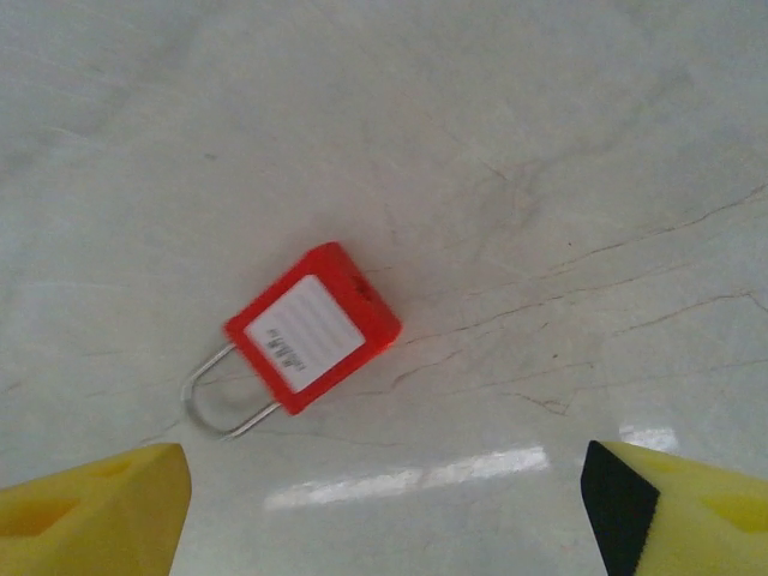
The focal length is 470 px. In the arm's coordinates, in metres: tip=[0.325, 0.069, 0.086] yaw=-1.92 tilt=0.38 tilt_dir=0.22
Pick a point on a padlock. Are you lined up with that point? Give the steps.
Padlock: at (321, 323)
Where the gripper would land: (429, 362)
Offset right in the image ≈ -0.031 m
Offset up in the image ≈ 0.018 m
Image right, in the arm's axes = (cos(yaw), sin(yaw)) = (cos(-1.92), sin(-1.92)) = (-0.342, -0.940)
Image up, in the arm's axes = (-sin(yaw), cos(yaw)) = (0.940, -0.342)
Move = offset right × image right + offset up × image up = -0.031 × (-0.342, -0.940) + 0.018 × (0.940, -0.342) = (0.028, 0.023) m
New position = tip + move = (0.325, 0.069) + (0.028, 0.023) = (0.353, 0.092) m
Length of the move = √(0.028² + 0.023²) = 0.036 m
Lined up (within 0.02 m)? 0.036 ≥ 0.02, so no
